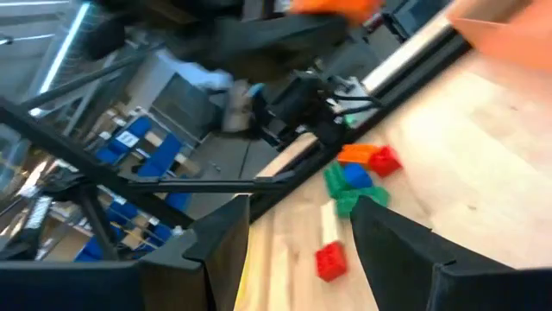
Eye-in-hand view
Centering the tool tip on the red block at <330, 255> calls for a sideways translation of 52 millimeters right.
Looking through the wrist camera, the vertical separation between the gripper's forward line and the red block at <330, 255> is 160 millimeters down.
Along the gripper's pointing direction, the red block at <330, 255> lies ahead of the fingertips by 164 millimeters.
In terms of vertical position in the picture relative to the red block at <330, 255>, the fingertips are further up.
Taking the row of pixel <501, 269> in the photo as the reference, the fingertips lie above it.
